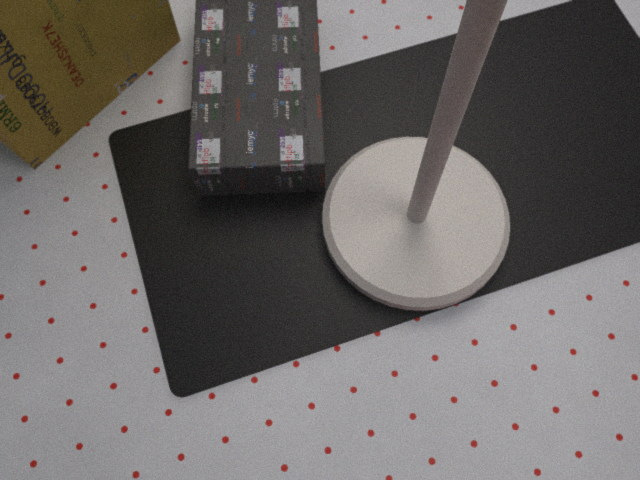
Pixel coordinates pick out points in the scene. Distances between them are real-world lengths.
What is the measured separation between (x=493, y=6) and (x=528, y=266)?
0.260 m

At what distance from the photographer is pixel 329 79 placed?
51.0 cm

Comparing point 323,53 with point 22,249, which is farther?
point 323,53

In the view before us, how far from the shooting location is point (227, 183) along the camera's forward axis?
0.454m

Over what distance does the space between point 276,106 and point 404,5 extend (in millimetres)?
173

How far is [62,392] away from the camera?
0.418 metres

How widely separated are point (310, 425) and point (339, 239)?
0.125 metres

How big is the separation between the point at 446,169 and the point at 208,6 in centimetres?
22.0

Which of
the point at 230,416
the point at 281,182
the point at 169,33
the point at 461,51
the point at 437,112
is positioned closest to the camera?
the point at 461,51

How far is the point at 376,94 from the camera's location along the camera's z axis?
0.505 m

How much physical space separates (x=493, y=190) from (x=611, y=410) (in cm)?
16.5

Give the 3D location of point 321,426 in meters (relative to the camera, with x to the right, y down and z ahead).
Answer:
(0.001, 0.120, 0.409)

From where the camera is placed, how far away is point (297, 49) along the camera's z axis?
47.1cm

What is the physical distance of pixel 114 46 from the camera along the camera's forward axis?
0.469 metres

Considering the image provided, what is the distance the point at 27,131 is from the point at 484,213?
328 mm

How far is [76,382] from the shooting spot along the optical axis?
42.1 centimetres

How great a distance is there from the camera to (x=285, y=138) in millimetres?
441

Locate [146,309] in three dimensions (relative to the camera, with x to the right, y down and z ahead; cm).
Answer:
(-12.0, 4.8, 44.0)

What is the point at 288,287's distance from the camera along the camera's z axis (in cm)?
44.3

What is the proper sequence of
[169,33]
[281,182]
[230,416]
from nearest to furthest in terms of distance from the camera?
1. [230,416]
2. [281,182]
3. [169,33]

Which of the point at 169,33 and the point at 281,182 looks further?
the point at 169,33

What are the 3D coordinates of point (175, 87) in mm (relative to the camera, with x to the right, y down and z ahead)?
(-116, -123, 511)

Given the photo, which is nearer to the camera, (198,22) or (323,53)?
(198,22)
